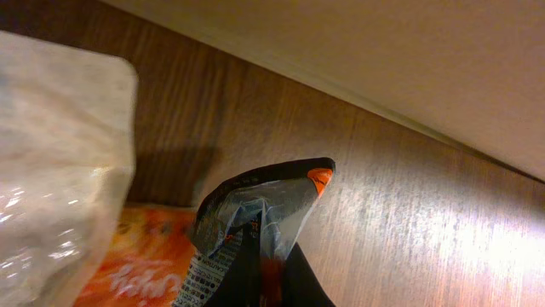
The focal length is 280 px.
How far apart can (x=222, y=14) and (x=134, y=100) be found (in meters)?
0.066

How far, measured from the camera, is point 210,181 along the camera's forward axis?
155 millimetres

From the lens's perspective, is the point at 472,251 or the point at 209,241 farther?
the point at 472,251

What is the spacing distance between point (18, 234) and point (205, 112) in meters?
0.097

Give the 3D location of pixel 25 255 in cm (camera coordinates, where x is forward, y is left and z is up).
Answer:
(11.1, 9.9, -4.2)

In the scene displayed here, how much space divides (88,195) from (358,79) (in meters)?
0.162

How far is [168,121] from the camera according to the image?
15.0 centimetres

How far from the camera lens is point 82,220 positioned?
0.118m

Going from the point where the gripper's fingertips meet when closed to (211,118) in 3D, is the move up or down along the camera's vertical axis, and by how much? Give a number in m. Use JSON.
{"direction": "up", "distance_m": 0.054}

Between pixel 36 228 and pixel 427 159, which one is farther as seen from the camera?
pixel 427 159

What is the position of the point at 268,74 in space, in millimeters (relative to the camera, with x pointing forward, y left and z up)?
(171, 1, 48)

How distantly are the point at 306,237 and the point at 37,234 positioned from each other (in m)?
0.135

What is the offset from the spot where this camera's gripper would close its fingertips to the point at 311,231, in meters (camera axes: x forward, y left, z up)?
(0.080, -0.026, -0.015)

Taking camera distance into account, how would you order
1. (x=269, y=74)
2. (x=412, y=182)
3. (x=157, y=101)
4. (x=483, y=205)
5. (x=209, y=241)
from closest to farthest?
(x=209, y=241), (x=157, y=101), (x=269, y=74), (x=412, y=182), (x=483, y=205)

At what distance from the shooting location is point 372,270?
0.616 feet

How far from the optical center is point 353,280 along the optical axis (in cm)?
18.2

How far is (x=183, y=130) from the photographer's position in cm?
15.2

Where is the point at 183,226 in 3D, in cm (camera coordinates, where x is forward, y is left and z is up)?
(12.6, 3.9, -3.4)

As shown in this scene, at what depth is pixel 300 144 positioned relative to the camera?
0.575 feet

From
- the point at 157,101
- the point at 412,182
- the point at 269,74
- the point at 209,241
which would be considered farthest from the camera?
the point at 412,182

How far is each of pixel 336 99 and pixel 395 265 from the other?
0.124 metres

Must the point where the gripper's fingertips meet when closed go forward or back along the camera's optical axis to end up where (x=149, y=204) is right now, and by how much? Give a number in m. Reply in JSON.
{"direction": "forward", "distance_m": 0.037}

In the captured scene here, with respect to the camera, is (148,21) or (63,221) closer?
(63,221)

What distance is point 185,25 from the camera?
15.5cm

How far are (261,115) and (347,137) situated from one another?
6.2 centimetres

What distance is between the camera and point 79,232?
117 mm

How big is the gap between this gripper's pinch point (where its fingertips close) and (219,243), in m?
0.018
